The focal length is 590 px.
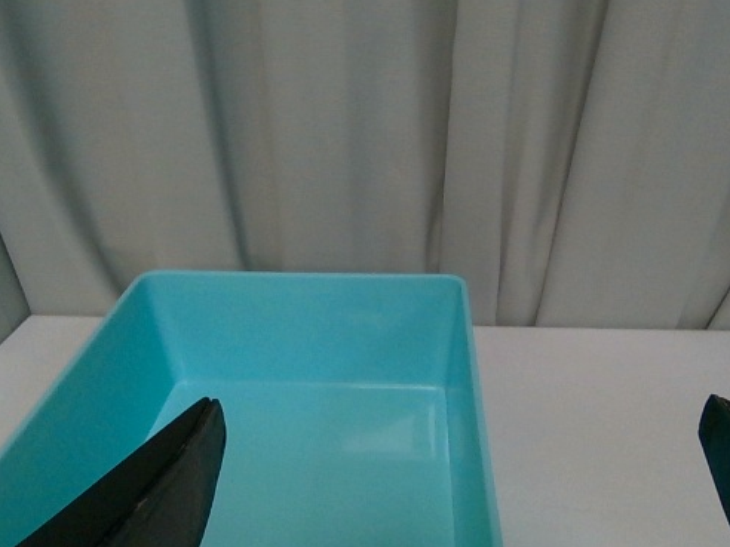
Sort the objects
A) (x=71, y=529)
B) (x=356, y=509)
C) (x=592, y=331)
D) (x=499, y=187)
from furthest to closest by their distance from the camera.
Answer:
1. (x=592, y=331)
2. (x=499, y=187)
3. (x=356, y=509)
4. (x=71, y=529)

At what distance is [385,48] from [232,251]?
0.209 meters

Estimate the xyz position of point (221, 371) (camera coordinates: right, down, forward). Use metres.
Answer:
(-0.113, 0.078, 0.476)

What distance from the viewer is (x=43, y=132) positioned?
1.531ft

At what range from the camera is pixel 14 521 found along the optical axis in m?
0.299

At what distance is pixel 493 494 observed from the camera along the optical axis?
25.5 cm

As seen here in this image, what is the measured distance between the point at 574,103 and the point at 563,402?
231 mm

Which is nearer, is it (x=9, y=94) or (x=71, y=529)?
(x=71, y=529)

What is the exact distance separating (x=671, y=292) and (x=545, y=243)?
0.411 feet

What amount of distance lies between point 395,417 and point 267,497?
0.109 meters

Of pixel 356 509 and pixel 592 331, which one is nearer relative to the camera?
pixel 356 509

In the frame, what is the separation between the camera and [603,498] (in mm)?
381

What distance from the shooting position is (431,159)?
1.507 ft

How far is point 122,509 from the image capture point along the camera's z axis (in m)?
0.073

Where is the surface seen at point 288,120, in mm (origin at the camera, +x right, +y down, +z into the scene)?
(-55, -112, 437)

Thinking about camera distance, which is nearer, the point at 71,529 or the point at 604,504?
the point at 71,529

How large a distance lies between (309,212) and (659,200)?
0.910 feet

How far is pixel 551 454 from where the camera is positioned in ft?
1.360

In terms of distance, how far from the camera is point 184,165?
0.460 metres

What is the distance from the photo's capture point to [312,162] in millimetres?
455

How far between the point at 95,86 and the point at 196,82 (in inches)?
3.53

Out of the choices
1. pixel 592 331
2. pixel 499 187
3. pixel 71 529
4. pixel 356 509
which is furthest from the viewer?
pixel 592 331

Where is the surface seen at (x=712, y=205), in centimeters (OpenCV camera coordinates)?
(27.5, -5.4, 45.0)
